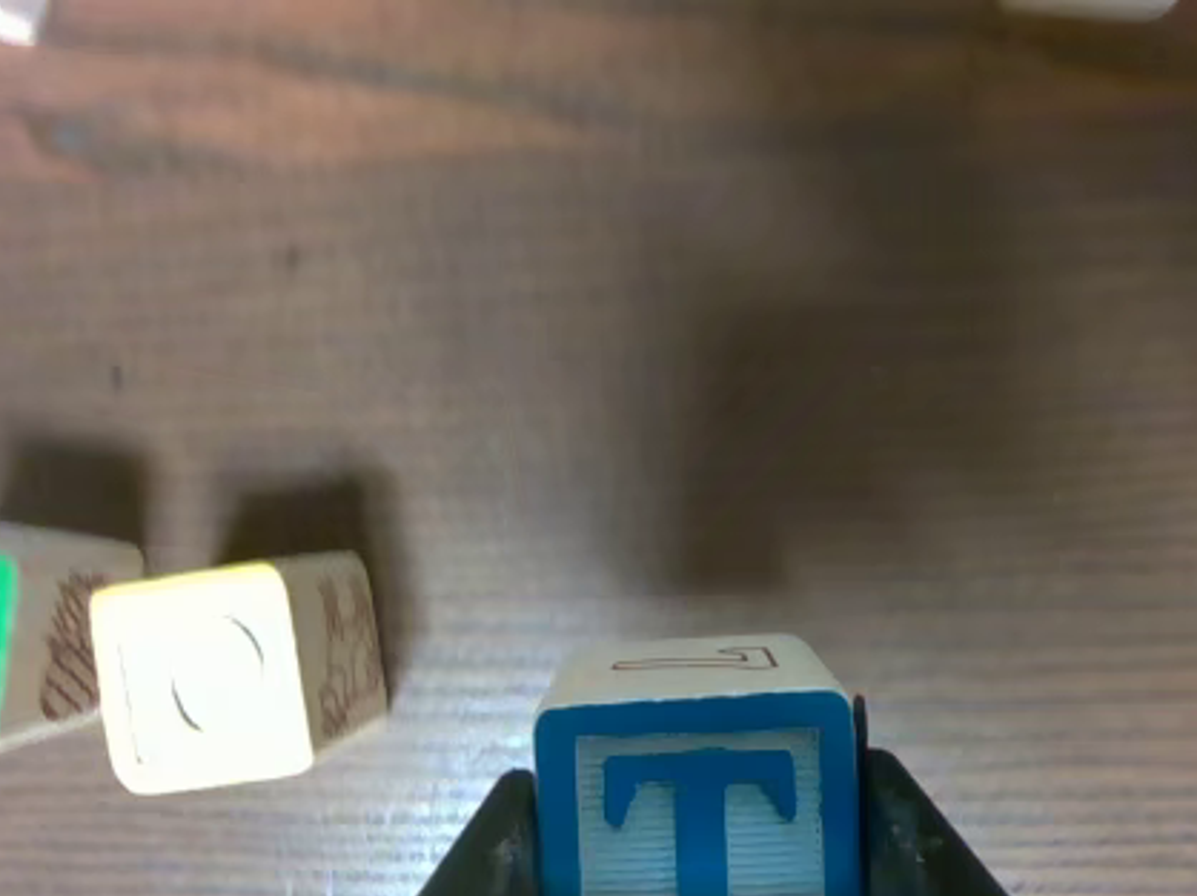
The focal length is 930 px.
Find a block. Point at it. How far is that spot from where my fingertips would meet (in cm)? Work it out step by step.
Where the fingertips would meet: at (676, 852), depth: about 9.5 cm
Block: at (697, 748), depth: about 8.5 cm
Ahead = object depth - fingertip depth = 8.5 - 9.5 = -1.0 cm
Right of the fingertips: about 0.2 cm
Down from the fingertips: about -1.3 cm
Total distance = sqrt(ahead^2 + right^2 + down^2) = sqrt((-1.0)^2 + 0.2^2 + (-1.3)^2) = 1.7 cm
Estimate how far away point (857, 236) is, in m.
0.156
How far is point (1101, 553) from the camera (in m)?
0.154
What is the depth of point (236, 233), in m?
0.163
